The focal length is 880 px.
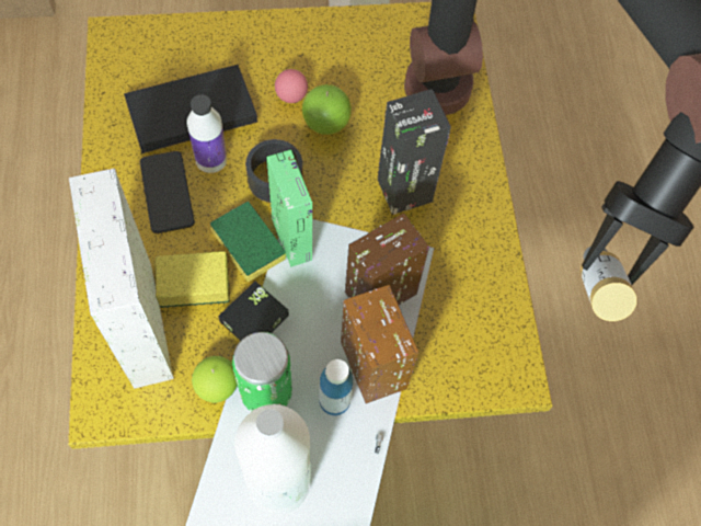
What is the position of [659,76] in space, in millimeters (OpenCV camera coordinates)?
(959, -579, 2742)

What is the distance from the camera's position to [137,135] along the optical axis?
1.465m

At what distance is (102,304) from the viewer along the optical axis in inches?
41.43

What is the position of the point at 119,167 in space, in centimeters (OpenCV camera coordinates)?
(-38.2, -15.9, 146.6)

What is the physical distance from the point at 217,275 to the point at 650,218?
2.154 feet

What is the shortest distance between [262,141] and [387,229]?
31.6 centimetres

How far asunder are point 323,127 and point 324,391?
472 mm

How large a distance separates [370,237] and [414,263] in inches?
2.95

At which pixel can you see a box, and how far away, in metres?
[377, 344], 1.173 metres

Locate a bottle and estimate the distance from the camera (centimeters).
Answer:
(609, 287), 96.2 centimeters

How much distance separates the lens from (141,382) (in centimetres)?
129.1

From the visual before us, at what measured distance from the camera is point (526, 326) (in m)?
1.370

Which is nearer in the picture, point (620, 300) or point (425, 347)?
point (620, 300)

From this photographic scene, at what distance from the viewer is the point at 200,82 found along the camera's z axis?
151.6cm

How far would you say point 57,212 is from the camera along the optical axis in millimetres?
2454

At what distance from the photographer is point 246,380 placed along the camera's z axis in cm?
116.2

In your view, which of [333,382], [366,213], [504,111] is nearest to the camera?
[333,382]

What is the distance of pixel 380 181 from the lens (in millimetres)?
1454

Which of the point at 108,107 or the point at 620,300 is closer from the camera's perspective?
the point at 620,300
